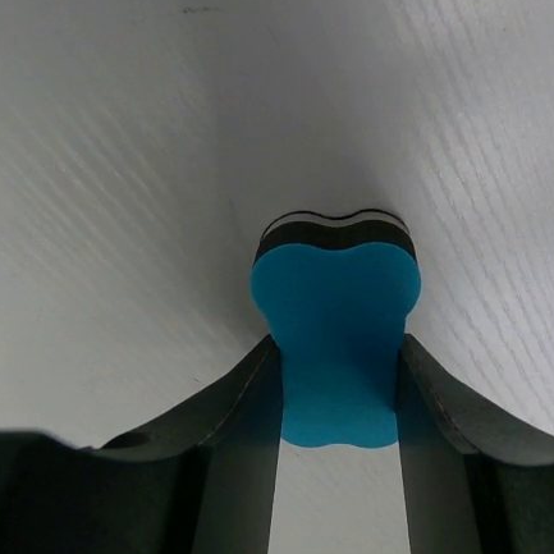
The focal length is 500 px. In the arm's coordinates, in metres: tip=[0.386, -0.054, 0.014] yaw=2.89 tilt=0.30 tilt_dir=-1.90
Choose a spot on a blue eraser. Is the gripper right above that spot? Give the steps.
Blue eraser: at (334, 332)
Where the gripper would land: (338, 345)
Error right in the picture ≈ -0.001 m
Error up in the picture ≈ 0.019 m
Picture right, in the arm's axes = (cos(yaw), sin(yaw)) = (cos(2.89), sin(2.89)) = (-0.969, 0.249)
Picture up, in the arm's axes = (-sin(yaw), cos(yaw)) = (-0.249, -0.969)
Move = error right * picture right + error up * picture up = -0.001 * (-0.969, 0.249) + 0.019 * (-0.249, -0.969) = (-0.004, -0.019) m
New position = tip + move = (0.386, -0.054) + (-0.004, -0.019) = (0.382, -0.073) m
Length of the move = sqrt((-0.004)^2 + (-0.019)^2) = 0.019 m
Lined up (within 0.02 m)? 0.019 < 0.02, so yes
